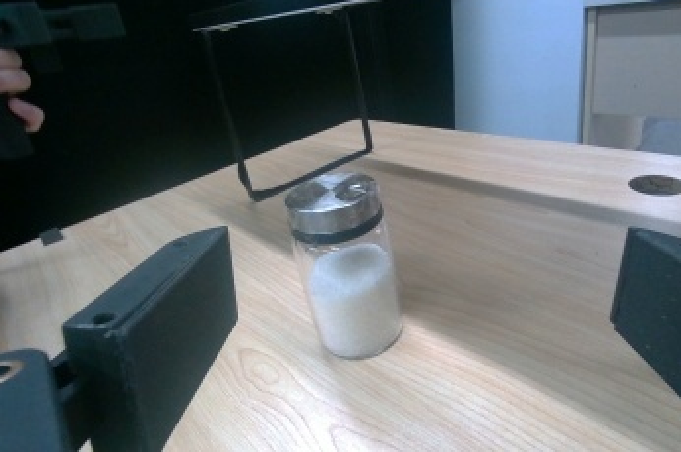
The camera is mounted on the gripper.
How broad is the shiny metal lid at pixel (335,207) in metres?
0.061 m
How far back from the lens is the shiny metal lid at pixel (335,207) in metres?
0.274 m
